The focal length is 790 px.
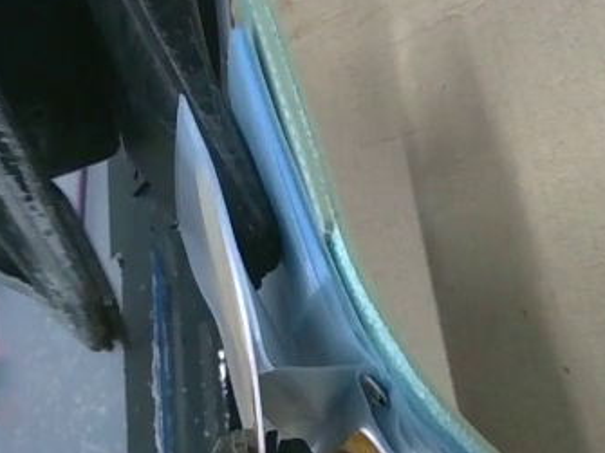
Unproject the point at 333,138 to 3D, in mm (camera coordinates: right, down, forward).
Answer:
(11, -32, 295)

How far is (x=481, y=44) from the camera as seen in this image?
0.23 meters

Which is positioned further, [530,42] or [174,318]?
[174,318]

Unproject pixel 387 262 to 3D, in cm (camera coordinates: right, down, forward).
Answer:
(2.7, 1.2, 25.6)

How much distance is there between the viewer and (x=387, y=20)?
272 millimetres

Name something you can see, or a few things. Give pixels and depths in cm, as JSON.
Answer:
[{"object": "card", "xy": [221, 268], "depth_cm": 14.9}, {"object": "holder", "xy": [347, 313], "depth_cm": 14.8}]

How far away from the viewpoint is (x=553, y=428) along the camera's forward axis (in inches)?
7.51

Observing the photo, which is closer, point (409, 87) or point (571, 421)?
point (571, 421)

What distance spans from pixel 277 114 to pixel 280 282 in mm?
34

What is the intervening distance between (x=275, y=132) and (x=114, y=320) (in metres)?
0.05

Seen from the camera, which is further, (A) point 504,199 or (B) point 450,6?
(B) point 450,6

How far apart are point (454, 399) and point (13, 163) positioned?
0.455 feet

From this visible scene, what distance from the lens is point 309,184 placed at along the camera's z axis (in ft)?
0.51

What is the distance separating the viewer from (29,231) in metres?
0.14

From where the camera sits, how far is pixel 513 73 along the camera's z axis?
0.716ft

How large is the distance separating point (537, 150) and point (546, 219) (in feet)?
0.06

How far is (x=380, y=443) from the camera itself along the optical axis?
14.2cm

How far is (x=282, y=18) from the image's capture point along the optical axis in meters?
0.34
